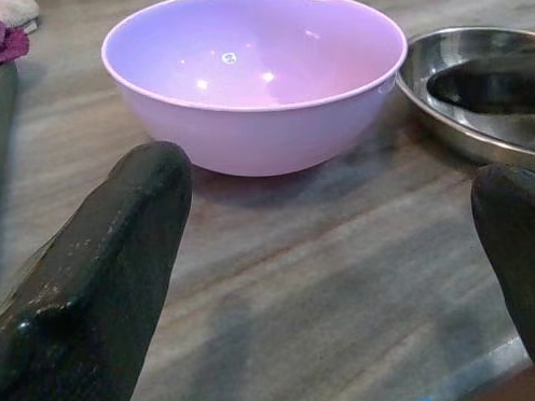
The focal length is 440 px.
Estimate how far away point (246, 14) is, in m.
0.265
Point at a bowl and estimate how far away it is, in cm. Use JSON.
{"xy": [265, 80], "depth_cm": 26.9}
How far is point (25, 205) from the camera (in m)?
0.200
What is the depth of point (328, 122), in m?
0.166
